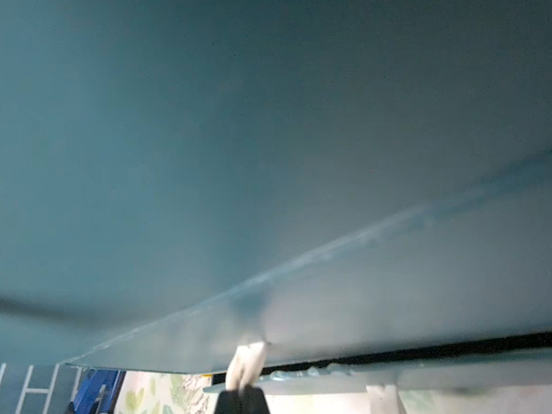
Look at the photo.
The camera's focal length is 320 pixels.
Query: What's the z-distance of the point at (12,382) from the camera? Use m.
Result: 0.478
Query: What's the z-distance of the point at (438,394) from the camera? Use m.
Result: 0.165
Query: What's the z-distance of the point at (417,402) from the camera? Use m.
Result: 0.169
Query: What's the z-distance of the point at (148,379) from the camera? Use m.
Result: 0.364
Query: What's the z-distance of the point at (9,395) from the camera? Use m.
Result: 0.472
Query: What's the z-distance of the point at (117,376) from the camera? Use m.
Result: 0.413
